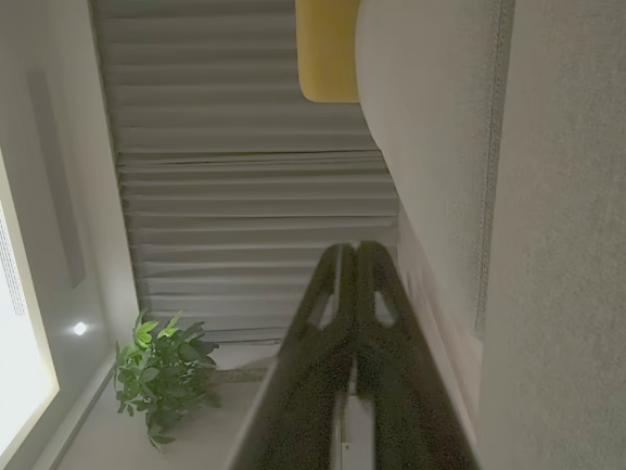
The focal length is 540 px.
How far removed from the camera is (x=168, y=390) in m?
3.496

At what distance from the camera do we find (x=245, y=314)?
4255mm

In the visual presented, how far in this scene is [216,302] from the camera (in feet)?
13.874

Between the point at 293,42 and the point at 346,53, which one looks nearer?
the point at 346,53

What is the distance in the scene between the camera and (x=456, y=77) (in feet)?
1.909

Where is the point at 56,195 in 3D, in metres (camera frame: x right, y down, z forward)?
(-1.698, -0.263, 3.667)

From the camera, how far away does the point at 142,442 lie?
136.54 inches

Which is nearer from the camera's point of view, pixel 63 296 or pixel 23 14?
pixel 23 14

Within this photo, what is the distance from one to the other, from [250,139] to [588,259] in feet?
11.834

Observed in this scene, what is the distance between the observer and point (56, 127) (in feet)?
11.930

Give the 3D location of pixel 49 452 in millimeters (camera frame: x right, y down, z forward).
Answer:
(-1610, 1330, 3410)

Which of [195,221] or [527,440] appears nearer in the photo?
[527,440]

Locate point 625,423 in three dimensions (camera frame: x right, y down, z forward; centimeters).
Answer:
(12.4, 7.5, 20.6)

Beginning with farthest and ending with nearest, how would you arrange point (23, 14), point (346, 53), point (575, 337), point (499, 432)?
point (23, 14) > point (346, 53) > point (499, 432) > point (575, 337)

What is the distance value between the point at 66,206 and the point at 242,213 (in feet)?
3.891

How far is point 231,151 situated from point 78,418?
6.717 feet

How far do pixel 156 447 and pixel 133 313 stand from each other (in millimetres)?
1161

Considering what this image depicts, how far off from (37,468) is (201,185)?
201.4 cm

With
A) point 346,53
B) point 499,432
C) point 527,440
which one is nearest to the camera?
point 527,440

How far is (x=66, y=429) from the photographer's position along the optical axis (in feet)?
11.733

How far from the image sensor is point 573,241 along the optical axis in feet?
0.812

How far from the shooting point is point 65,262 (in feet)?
12.469

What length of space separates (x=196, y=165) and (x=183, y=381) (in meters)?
1.463
